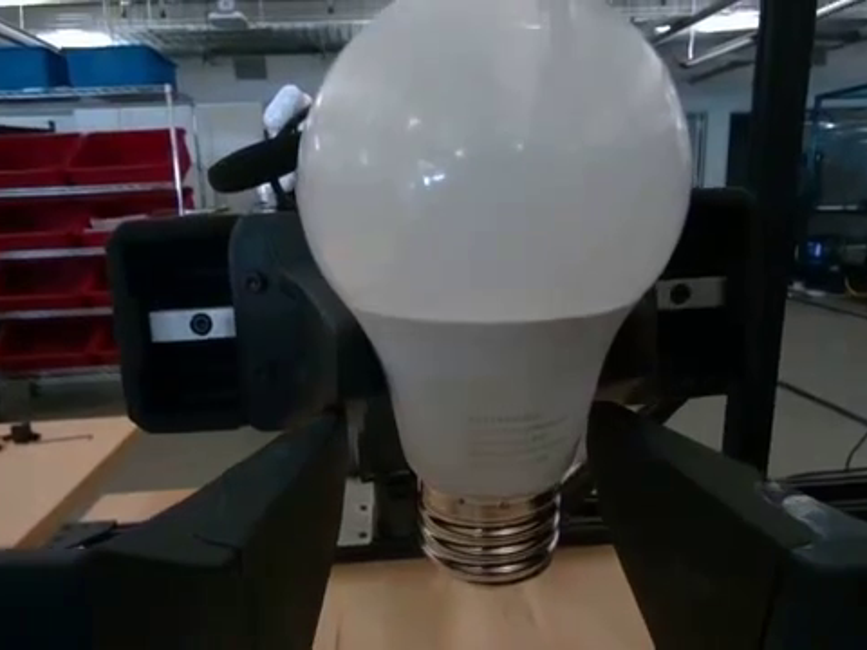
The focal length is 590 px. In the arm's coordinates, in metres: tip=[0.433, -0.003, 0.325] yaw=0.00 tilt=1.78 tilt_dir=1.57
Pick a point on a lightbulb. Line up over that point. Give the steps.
Lightbulb: pixel (495, 163)
Spot straight below the gripper: (469, 499)
Gap right in the image ≈ 0.002 m
Gap up in the image ≈ -0.029 m, after correcting for the viewing angle (in raw pixels, the point is above the landing spot)
Image right, in the arm's axes = (cos(yaw), sin(yaw)) = (cos(0.00), sin(0.00)) = (1.000, 0.000)
Image up, in the arm's axes = (-sin(yaw), cos(yaw)) = (0.000, 1.000)
Move = gap right * image right + gap up * image up = 0.002 * (1.000, 0.000) + (-0.029) * (0.000, 1.000) = (0.002, -0.029) m
Target = tip + move = (0.433, -0.003) + (0.002, -0.029) = (0.435, -0.032) m
Length of the move = sqrt(0.002^2 + (-0.029)^2) = 0.029 m
Lined up before moving (within 0.02 m)? 0.029 >= 0.02, so no
